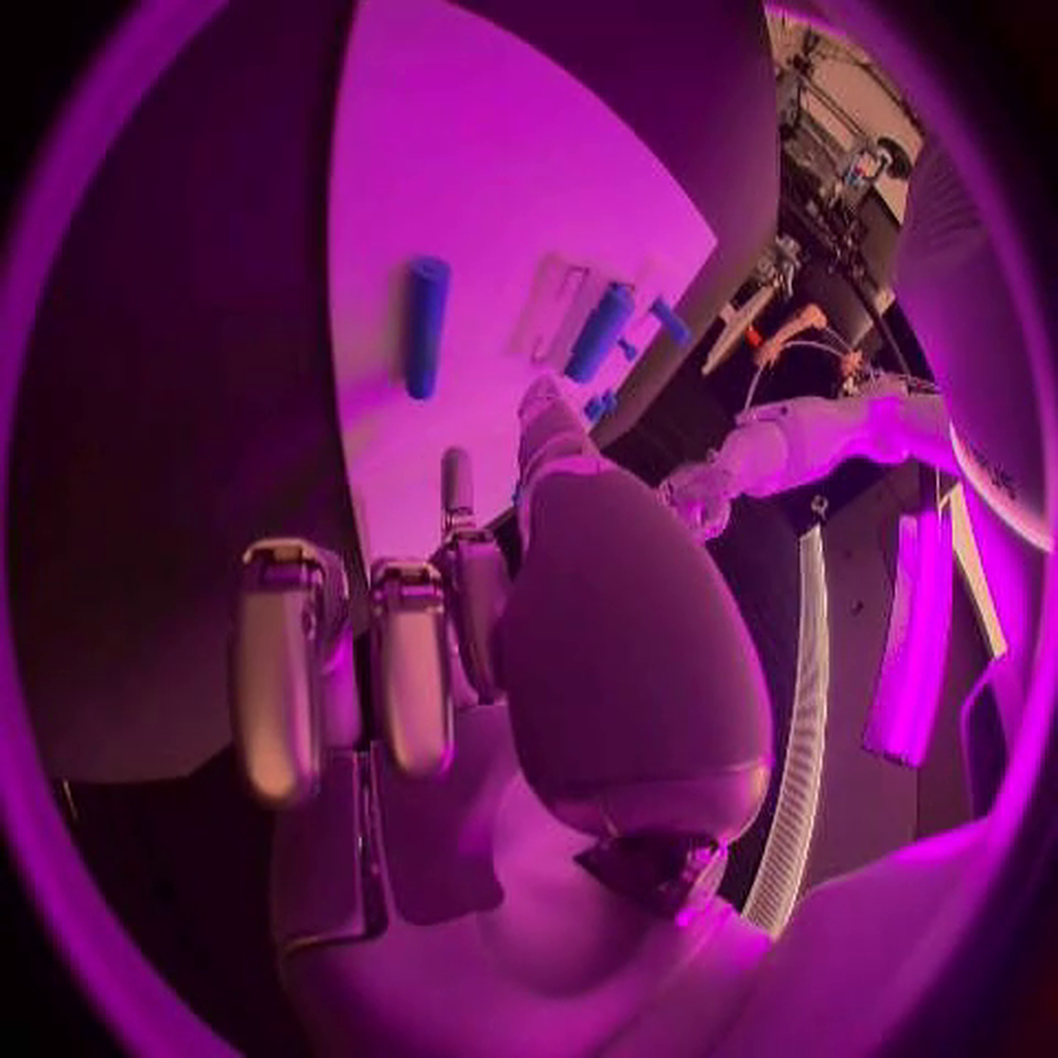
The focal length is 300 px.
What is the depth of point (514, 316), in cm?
15.2
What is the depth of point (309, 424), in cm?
11.1
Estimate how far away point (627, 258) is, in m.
0.172
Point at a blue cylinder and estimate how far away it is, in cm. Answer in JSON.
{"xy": [616, 307], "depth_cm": 15.9}
